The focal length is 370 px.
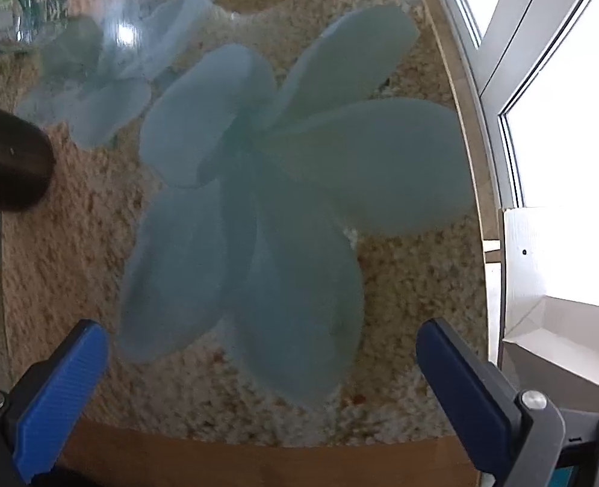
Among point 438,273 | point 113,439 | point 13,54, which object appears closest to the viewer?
point 438,273

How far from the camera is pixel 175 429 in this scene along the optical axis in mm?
206

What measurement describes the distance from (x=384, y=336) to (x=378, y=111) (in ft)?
0.401

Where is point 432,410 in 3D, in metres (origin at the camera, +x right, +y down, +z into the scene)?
(0.076, 0.094, 0.184)

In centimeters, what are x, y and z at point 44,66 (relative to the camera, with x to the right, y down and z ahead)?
(-21.9, -15.2, 23.8)

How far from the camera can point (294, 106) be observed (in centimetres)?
19.7

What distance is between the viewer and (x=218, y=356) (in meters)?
0.202

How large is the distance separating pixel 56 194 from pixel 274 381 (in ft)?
0.651

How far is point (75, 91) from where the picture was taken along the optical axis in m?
0.226

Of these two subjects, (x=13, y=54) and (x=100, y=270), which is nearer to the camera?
(x=100, y=270)

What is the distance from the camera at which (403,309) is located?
0.623ft

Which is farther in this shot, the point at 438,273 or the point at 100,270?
the point at 100,270

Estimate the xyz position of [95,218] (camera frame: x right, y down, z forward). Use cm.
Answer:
(-13.3, -1.5, 21.6)

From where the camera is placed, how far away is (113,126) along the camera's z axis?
218 millimetres

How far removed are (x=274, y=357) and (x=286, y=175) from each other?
0.324 feet

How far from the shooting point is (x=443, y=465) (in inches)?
7.06

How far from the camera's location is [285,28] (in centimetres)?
20.1

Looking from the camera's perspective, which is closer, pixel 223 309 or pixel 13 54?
pixel 223 309

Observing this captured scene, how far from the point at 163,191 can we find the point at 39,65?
0.642ft

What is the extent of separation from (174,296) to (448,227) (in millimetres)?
158

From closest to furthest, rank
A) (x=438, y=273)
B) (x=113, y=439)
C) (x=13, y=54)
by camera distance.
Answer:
1. (x=438, y=273)
2. (x=113, y=439)
3. (x=13, y=54)

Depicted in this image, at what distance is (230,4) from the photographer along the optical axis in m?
0.210

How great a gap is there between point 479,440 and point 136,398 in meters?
0.211
